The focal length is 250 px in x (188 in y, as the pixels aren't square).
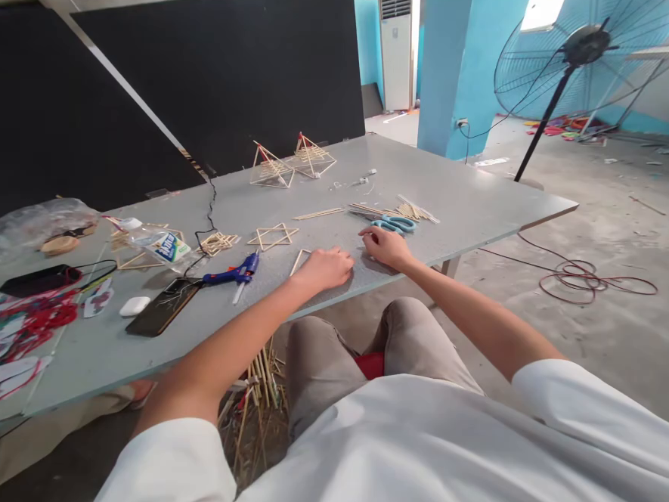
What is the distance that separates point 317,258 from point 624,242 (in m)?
2.046

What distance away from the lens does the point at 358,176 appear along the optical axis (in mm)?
878

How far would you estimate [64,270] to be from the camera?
0.696 meters

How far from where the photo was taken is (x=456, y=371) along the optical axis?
537mm

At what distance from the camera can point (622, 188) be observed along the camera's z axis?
5.546 ft

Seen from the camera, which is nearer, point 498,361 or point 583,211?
point 498,361

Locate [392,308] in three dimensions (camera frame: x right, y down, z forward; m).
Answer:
(0.185, 0.243, 0.767)

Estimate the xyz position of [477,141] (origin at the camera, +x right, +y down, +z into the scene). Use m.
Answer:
(1.366, -1.378, 2.267)

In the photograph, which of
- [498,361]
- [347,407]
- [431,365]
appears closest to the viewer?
[498,361]

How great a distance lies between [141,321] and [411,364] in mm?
594

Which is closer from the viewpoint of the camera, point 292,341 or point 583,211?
point 292,341

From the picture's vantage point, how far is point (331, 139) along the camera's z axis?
3.824ft

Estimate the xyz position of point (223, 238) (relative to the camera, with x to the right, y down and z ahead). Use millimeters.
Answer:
(-306, -44, 709)

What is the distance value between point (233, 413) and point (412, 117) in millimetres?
4619

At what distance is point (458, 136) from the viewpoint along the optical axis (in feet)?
6.964

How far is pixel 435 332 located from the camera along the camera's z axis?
613mm

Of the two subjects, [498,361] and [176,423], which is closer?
[176,423]

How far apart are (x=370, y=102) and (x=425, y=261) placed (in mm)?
4769

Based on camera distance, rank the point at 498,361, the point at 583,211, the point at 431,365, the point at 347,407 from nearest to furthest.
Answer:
the point at 498,361 → the point at 347,407 → the point at 431,365 → the point at 583,211

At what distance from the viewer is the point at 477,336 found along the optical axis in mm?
318

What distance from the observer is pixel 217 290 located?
1.869 ft

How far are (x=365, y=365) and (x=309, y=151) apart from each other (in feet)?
3.138

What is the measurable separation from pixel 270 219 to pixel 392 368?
62.6 centimetres
